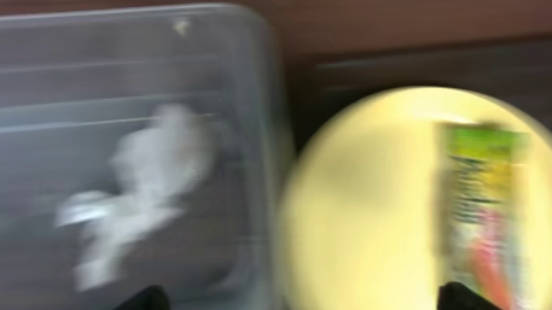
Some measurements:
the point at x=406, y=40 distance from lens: 11in
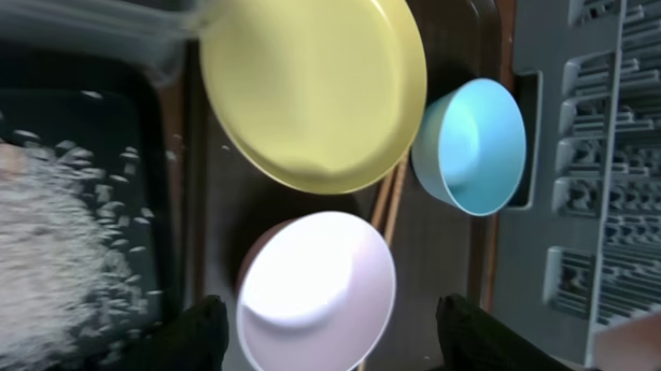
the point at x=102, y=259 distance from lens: 8in
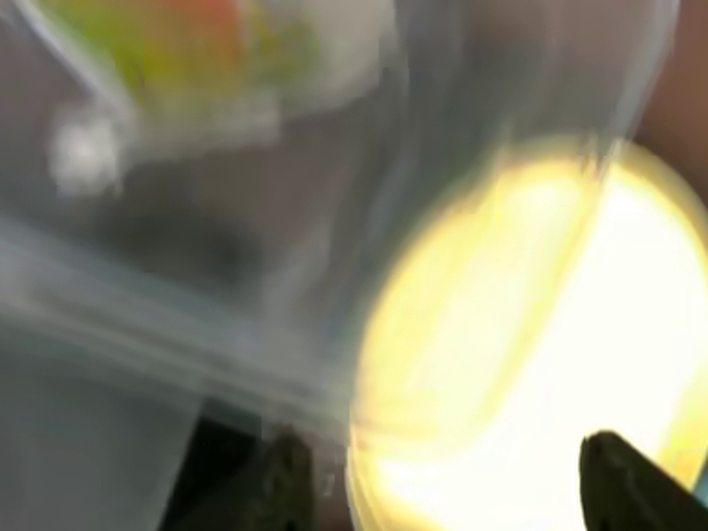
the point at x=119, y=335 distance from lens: 7in
